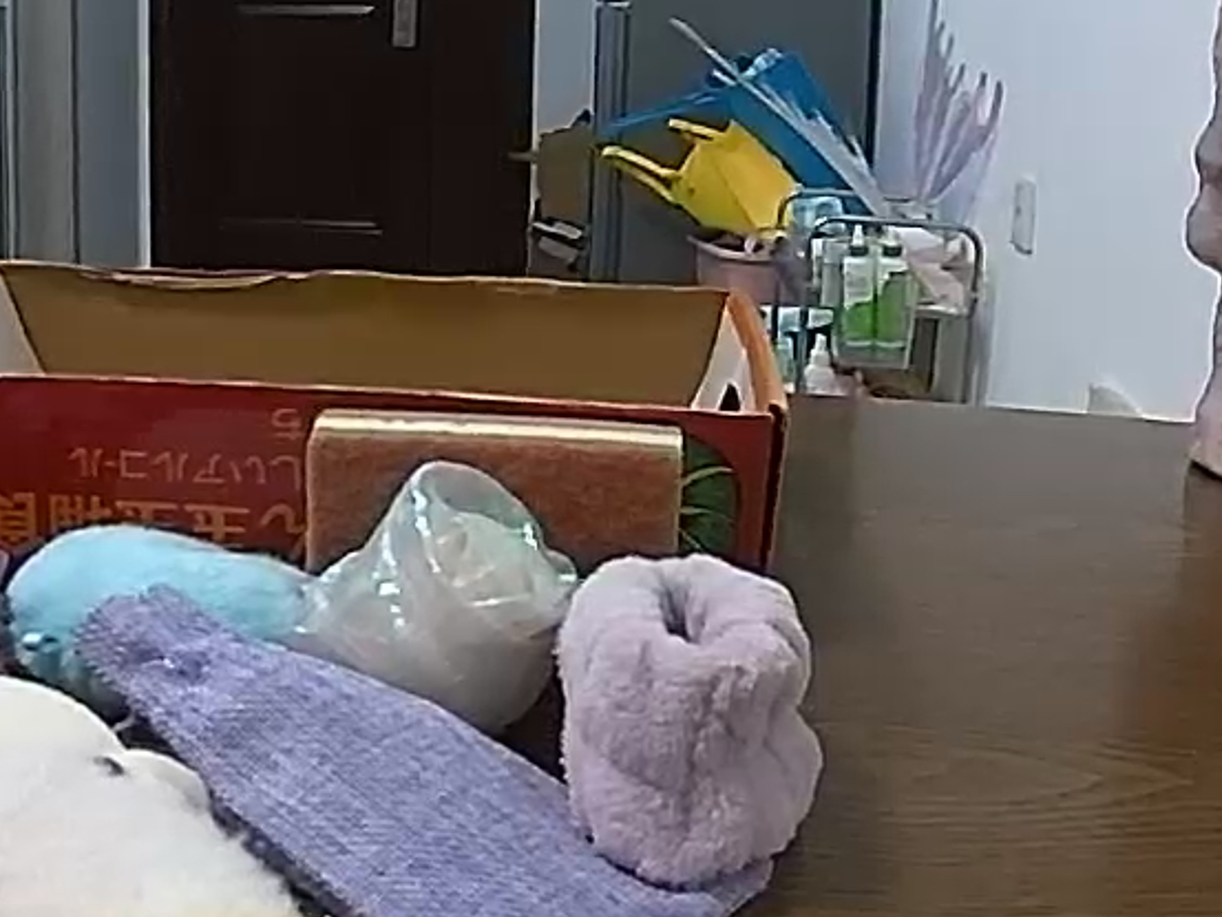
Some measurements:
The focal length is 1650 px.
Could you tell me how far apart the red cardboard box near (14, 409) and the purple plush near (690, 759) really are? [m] Approx. 0.250 m
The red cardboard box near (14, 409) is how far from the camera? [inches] Approx. 19.2 in
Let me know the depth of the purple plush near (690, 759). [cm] Approx. 32.4 cm
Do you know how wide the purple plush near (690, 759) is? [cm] Approx. 4.9 cm
